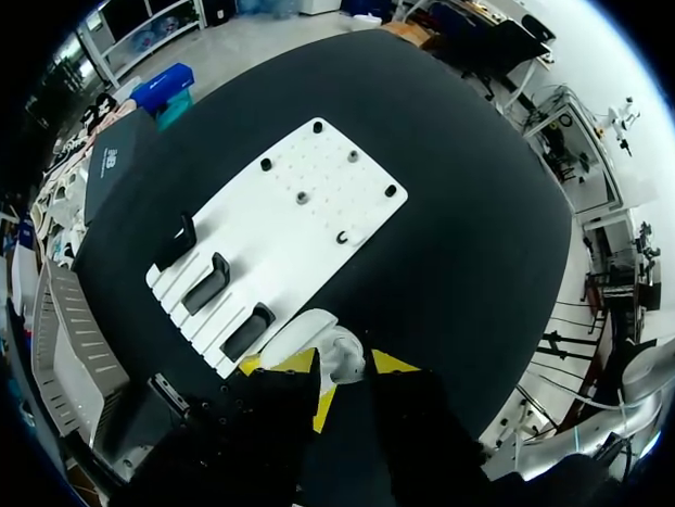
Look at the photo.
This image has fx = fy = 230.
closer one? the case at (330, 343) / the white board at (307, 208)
the case
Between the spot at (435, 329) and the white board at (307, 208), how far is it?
20 centimetres
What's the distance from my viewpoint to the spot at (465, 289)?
26 centimetres
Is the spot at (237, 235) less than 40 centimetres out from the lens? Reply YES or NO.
YES
